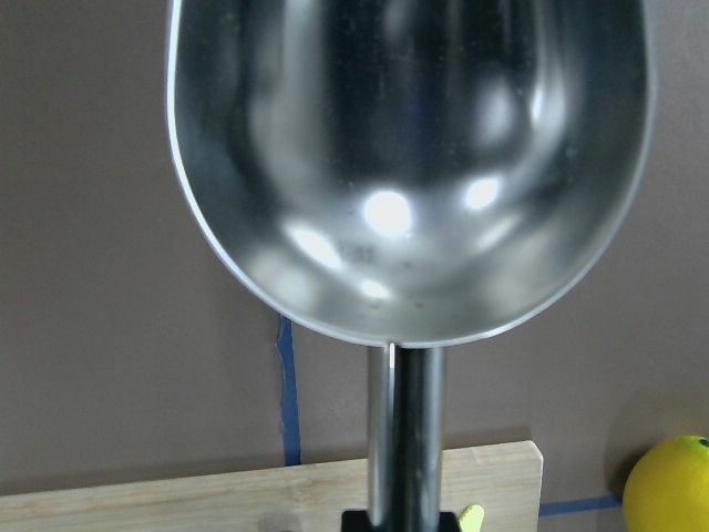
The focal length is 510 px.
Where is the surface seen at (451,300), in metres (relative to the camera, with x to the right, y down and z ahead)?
(0.023, 0.009, 0.124)

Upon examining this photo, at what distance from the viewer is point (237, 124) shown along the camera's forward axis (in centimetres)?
12.3

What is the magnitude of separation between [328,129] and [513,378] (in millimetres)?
226

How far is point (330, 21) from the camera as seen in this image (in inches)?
5.03

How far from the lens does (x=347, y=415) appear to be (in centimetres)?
30.3

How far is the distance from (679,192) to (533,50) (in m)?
0.198

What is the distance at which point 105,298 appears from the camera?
26.3cm

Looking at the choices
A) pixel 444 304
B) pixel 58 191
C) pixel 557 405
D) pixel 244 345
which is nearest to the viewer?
pixel 444 304

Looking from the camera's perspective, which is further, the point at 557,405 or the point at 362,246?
the point at 557,405

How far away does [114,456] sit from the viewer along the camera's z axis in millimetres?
294

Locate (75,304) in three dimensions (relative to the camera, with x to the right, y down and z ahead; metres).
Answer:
(-0.143, 0.020, 0.262)

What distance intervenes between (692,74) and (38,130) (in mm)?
319

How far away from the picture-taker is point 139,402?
0.935 ft

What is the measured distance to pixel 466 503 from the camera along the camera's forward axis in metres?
0.313

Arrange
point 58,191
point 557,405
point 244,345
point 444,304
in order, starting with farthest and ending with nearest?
point 557,405, point 244,345, point 58,191, point 444,304

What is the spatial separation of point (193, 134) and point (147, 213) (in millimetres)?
152

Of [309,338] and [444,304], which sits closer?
[444,304]

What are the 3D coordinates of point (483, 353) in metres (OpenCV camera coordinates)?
(0.074, 0.052, 0.299)

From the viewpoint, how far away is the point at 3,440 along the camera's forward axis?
28.3 centimetres

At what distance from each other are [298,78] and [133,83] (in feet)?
0.453

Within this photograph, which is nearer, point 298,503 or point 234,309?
point 234,309

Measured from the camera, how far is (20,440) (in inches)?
11.20

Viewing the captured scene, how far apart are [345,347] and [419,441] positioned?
17.6 centimetres
